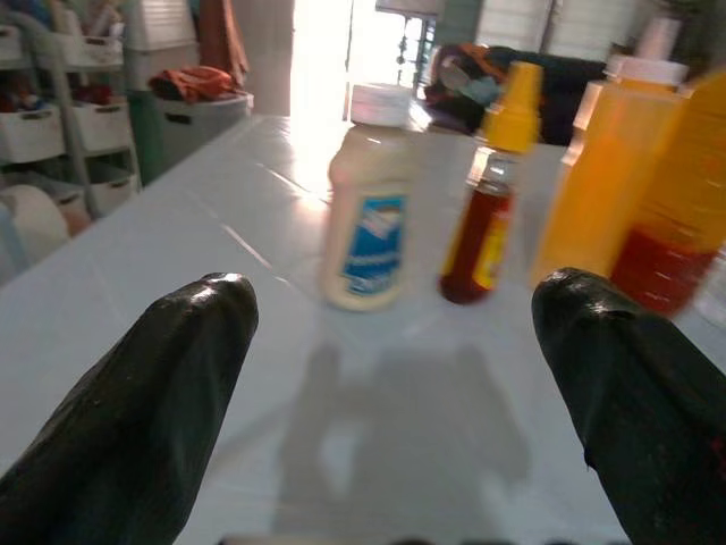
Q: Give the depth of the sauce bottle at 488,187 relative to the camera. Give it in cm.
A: 29.4
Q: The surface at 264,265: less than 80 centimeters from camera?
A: yes
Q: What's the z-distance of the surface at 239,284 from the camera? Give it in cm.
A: 9.4
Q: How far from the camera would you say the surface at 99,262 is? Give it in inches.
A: 13.6
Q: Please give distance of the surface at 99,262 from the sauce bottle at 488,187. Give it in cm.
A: 28.7
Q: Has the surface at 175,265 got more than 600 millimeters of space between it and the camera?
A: no
